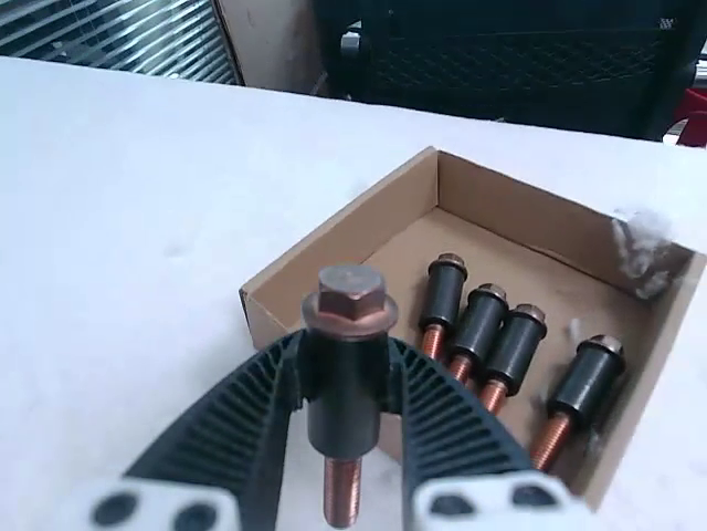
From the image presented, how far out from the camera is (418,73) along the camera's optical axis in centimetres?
76.0

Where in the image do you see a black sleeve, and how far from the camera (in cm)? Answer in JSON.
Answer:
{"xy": [348, 404], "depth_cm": 12.2}

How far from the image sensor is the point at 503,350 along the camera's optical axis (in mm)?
246

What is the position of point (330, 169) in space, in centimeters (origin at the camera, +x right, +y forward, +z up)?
(-2.8, 40.2, 7.8)

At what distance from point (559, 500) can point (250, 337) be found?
0.222m

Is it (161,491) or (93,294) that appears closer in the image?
(161,491)

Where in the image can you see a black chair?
[519, 56]

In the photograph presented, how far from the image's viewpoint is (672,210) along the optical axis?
0.342m

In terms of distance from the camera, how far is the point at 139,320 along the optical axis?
288mm

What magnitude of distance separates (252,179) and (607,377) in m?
0.286

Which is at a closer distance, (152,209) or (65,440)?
(65,440)

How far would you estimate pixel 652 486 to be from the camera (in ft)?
0.692

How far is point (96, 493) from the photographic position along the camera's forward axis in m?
0.074

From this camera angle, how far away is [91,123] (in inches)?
18.92

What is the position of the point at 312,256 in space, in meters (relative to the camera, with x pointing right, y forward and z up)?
(-0.030, 0.278, 0.005)

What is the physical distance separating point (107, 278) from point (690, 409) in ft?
1.090

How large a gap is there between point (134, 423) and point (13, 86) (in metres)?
0.505

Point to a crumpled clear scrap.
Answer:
(643, 247)

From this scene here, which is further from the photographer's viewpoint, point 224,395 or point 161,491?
point 224,395

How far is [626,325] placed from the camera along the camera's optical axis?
0.907 ft
